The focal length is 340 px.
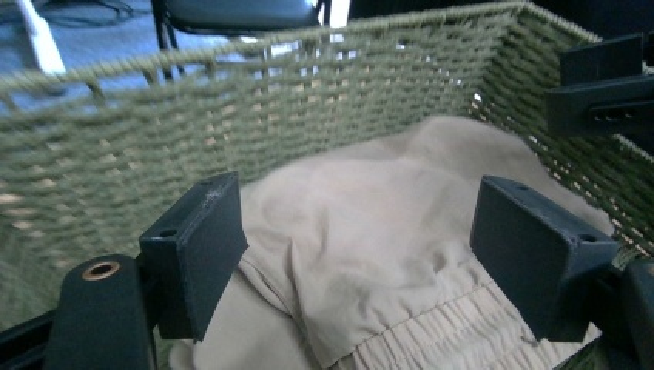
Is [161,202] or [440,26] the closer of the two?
[161,202]

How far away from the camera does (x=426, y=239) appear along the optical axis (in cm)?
22.4

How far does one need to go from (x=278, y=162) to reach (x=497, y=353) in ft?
0.552

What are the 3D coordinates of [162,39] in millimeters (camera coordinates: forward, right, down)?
(816, -403, -359)

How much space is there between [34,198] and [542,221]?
0.639 ft

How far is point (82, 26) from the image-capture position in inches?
55.92

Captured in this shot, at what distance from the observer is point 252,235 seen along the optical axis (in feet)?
0.569

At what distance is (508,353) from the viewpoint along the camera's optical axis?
16.4 centimetres

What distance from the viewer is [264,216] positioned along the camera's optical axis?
0.595 ft

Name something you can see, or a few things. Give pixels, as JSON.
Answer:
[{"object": "gathered stretchy band", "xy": [363, 247]}]

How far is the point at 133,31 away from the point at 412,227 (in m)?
1.683

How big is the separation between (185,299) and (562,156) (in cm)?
33.0

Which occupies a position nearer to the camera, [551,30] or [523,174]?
[523,174]

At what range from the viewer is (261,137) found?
0.681ft

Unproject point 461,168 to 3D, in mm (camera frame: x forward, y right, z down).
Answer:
(264, 106, -13)

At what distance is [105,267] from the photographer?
64 millimetres

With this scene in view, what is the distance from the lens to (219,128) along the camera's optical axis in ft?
0.605

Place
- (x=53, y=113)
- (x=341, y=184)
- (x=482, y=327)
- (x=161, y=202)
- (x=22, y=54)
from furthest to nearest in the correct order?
1. (x=22, y=54)
2. (x=341, y=184)
3. (x=161, y=202)
4. (x=482, y=327)
5. (x=53, y=113)
